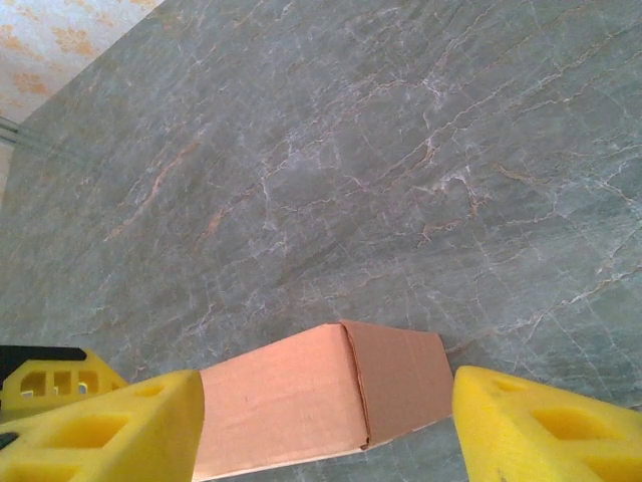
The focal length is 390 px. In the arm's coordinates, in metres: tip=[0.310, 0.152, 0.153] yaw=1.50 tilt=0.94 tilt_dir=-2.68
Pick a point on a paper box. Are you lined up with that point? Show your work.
Paper box: pixel (333, 391)
Going straight down, the gripper lands at: (478, 375)
Gap right in the image ≈ -0.017 m
Gap up in the image ≈ -0.003 m
Image right, in the arm's axes = (cos(yaw), sin(yaw)) = (cos(1.50), sin(1.50)) = (0.071, 0.997)
Image up, in the arm's axes = (-sin(yaw), cos(yaw)) = (-0.997, 0.071)
Move = gap right × image right + gap up × image up = -0.017 × (0.071, 0.997) + (-0.003) × (-0.997, 0.071) = (0.002, -0.017) m
Target = tip + move = (0.310, 0.152) + (0.002, -0.017) = (0.312, 0.135) m
Distance to move = √(0.002² + (-0.017)²) = 0.017 m
Lined up (within 0.02 m)? 0.017 < 0.02, so yes
